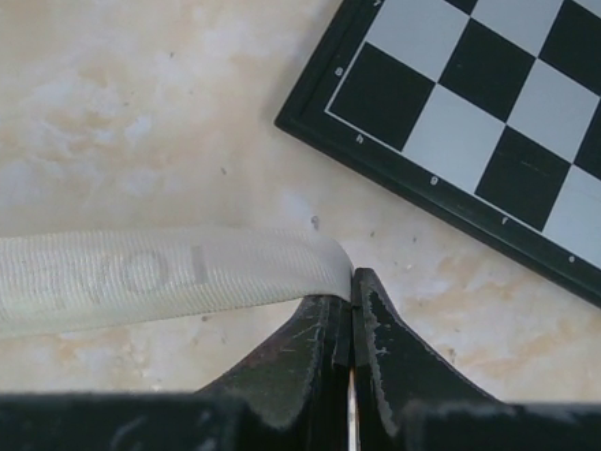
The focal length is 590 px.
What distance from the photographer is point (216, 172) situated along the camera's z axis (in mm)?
253

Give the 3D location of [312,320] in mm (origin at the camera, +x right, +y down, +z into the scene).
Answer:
(2, 17, 105)

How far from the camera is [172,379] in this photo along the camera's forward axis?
0.245 metres

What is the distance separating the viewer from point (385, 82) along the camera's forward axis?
24.3cm

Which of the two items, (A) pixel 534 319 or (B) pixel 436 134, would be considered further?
(A) pixel 534 319

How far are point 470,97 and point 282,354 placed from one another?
189mm

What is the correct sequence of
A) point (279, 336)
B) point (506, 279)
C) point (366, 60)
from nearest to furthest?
1. point (279, 336)
2. point (366, 60)
3. point (506, 279)

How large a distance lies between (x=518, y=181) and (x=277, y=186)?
0.341 ft

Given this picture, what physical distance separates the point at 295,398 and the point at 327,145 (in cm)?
17.4

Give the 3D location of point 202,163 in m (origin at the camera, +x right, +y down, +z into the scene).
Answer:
(-0.040, -0.026, 0.253)

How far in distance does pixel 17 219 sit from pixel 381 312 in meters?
0.184

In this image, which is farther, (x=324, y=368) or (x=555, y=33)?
(x=555, y=33)

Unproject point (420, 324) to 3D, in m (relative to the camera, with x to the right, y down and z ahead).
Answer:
(0.053, 0.044, 0.259)

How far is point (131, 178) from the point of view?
249 mm

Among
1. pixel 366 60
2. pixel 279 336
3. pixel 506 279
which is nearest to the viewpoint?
pixel 279 336

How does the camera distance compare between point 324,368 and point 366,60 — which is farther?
point 366,60

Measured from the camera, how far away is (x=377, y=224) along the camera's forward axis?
25.9 cm

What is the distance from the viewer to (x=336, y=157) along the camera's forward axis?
0.240m

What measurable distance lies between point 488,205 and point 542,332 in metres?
0.070

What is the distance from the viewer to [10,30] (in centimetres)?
24.7

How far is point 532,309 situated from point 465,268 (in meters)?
0.038

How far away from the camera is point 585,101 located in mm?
254

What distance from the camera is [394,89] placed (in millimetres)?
244
